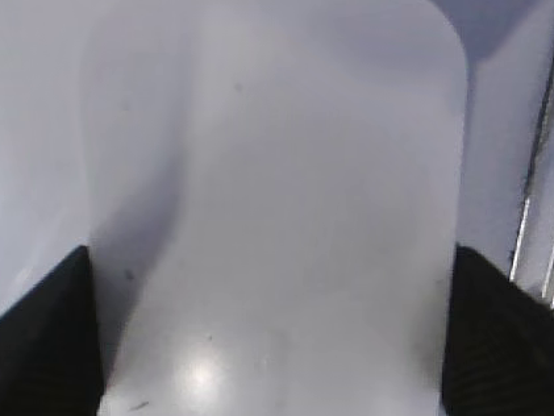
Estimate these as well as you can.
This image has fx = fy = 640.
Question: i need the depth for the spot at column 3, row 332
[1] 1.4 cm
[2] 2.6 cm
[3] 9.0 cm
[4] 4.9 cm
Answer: 3

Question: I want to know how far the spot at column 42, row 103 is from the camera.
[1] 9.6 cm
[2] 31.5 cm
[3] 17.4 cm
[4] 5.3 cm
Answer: 3

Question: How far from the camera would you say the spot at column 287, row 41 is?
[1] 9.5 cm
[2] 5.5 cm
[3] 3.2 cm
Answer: 1

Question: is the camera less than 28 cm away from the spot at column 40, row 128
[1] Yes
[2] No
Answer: 1

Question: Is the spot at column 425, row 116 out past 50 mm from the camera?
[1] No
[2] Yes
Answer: 2

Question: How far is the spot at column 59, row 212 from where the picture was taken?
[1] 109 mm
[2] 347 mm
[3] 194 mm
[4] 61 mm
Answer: 3

